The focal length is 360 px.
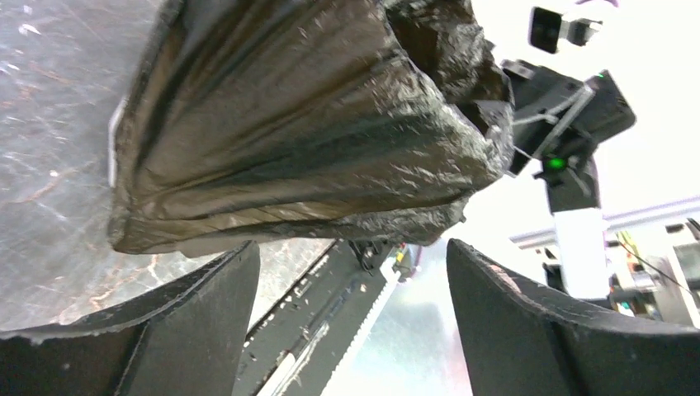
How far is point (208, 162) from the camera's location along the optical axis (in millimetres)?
172

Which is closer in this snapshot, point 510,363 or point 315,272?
point 510,363

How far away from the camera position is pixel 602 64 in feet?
2.197

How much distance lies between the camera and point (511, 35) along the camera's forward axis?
67.9 centimetres

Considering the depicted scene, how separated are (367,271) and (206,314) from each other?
46.7 centimetres

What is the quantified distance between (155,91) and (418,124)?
0.128 metres

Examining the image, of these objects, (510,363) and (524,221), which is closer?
(510,363)

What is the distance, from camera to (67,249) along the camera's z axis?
26.9cm

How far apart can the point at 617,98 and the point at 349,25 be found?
0.368m

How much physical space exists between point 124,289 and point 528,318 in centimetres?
31.7

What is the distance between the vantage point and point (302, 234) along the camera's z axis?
0.199m

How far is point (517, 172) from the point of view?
0.337m

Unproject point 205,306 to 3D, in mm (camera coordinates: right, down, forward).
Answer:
(-40, 29, 94)

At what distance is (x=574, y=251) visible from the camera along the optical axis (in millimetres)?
500

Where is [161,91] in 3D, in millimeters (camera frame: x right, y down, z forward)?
(-94, -52, 171)

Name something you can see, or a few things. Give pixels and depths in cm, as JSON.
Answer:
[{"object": "wrinkled bag", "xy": [314, 124], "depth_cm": 14.9}]

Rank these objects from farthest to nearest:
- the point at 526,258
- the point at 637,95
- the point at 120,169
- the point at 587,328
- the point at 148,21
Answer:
the point at 637,95, the point at 526,258, the point at 148,21, the point at 120,169, the point at 587,328

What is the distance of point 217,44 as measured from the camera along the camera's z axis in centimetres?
15.1
